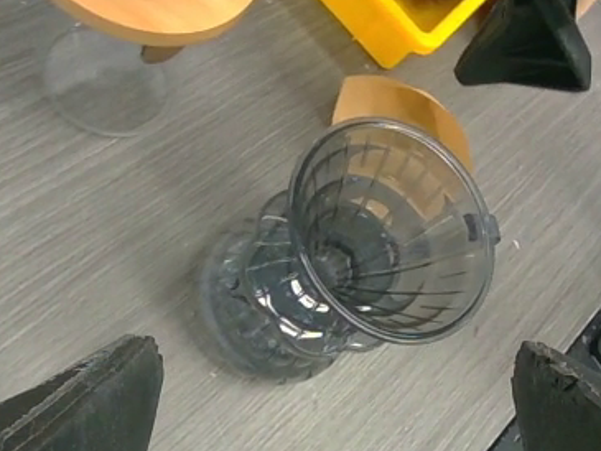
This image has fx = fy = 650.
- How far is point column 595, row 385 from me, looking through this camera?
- Around 104mm.
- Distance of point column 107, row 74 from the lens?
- Around 441mm.
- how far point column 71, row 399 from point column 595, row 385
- My estimate is 86mm.
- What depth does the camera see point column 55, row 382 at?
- Looks like 113mm.
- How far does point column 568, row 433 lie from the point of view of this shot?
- Point column 568, row 433 sits about 108mm away.
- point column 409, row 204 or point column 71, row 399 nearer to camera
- Point column 71, row 399, by the look of it.
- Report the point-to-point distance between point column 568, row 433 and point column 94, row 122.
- They're about 379mm apart.
